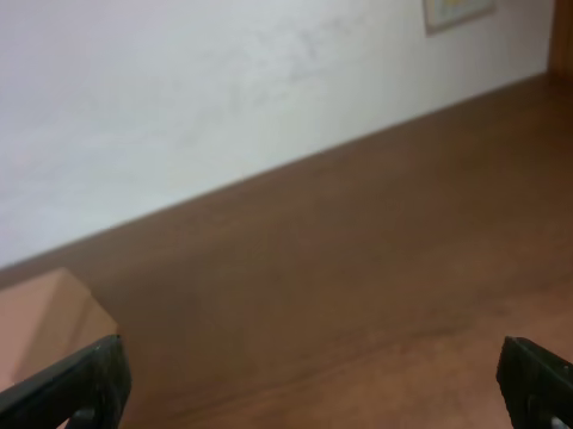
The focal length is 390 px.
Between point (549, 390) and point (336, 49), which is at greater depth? Point (336, 49)
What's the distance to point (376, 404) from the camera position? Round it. 30 cm
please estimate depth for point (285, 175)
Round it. 65 cm
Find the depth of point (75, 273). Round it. 60 cm
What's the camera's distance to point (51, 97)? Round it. 57 cm
